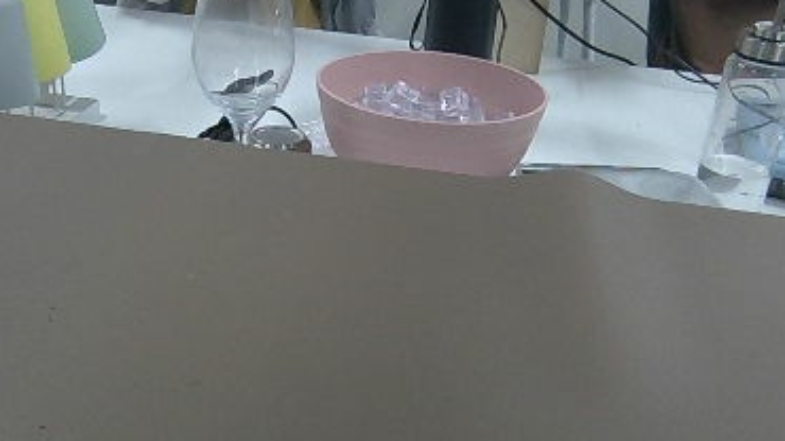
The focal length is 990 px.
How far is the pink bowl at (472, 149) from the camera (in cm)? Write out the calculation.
Physical size ≈ 17.1 cm
Opposite edges: (322, 96), (537, 123)
Size in pixels = sqrt((537 - 322)^2 + (123 - 96)^2) = 217 px
Depth = focal length * physical size / size in pixels = 990 * 17.1 / 217 = 78.0 cm
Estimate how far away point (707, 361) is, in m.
0.466
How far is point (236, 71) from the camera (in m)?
0.707
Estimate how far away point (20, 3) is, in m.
0.766
